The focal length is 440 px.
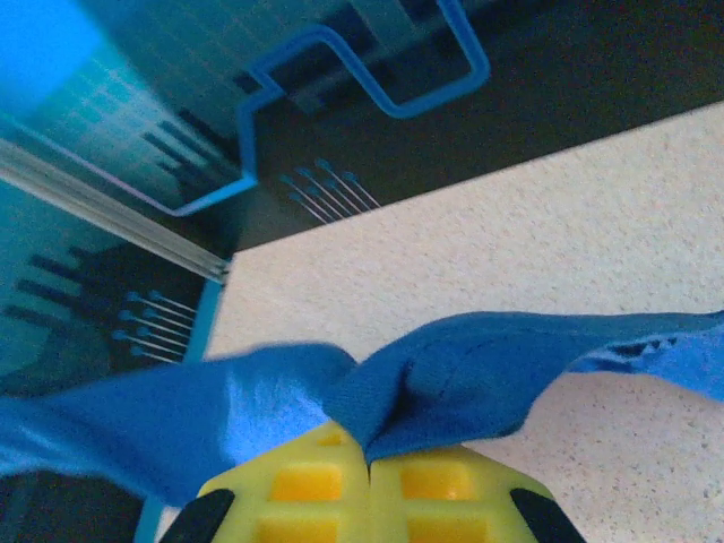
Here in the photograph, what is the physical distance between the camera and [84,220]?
75.8 cm

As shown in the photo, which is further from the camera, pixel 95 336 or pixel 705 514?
pixel 95 336

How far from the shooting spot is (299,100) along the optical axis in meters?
0.53

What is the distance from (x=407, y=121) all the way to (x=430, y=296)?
8.72 inches

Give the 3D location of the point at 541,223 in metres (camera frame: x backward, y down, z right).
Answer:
(-0.527, -0.063, 0.212)

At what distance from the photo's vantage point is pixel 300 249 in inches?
30.75

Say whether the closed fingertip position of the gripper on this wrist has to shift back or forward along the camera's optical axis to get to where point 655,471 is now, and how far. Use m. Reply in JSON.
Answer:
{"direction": "forward", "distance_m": 0.274}

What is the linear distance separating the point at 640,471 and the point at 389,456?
0.40 metres

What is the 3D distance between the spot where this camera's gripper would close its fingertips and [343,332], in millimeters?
550

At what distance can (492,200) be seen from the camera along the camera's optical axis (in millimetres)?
582

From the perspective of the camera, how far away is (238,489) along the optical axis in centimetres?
6.3

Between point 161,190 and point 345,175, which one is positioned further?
point 161,190

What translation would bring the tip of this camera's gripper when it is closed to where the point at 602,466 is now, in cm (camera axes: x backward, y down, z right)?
(-29.7, 13.5, 21.1)

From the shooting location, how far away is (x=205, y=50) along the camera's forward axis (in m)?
0.48

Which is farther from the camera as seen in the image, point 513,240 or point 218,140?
point 218,140

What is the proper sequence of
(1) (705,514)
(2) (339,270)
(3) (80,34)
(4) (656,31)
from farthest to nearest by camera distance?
(2) (339,270)
(3) (80,34)
(4) (656,31)
(1) (705,514)

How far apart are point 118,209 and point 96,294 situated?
0.15 m

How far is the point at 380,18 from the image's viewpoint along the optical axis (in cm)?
42.7

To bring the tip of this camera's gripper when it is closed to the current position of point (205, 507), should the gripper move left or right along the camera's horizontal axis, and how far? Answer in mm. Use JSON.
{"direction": "left", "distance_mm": 22}

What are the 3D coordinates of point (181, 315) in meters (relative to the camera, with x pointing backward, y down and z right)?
(-0.881, 0.078, -0.363)

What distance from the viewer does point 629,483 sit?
37.4 centimetres

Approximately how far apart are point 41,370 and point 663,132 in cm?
89.9

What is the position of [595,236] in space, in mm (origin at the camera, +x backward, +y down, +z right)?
(-481, -43, 253)

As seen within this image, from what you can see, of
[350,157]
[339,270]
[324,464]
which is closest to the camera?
[324,464]

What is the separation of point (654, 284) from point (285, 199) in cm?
51.7

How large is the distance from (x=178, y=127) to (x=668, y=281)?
0.60 m

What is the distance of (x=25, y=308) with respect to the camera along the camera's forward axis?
0.67 meters
